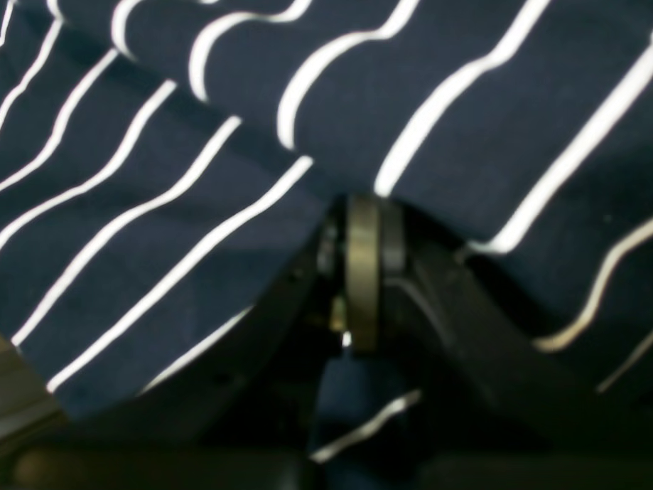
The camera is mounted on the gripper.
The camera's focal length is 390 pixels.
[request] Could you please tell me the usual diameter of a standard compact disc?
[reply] A standard compact disc is 12 centimetres in diameter.
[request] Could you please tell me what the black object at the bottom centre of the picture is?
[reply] A gripper
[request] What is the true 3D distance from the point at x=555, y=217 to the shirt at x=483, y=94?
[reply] 3.3 cm
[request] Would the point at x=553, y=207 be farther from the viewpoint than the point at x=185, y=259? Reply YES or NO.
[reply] NO
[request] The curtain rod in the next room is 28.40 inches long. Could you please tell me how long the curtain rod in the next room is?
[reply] The curtain rod in the next room is 28.40 inches long.
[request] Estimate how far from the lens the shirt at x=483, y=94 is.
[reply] 8.8 cm
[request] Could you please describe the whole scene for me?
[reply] A dark navy cloth with white stripes fills most of the view, with a fold running across it. A black gripper reaches in from the bottom of the picture, blurry and close to the camera. A small patch of a brownish surface shows at the lower left.
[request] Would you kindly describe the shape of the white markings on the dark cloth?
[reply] They are long, narrow stripes, some of them curving where the cloth folds.
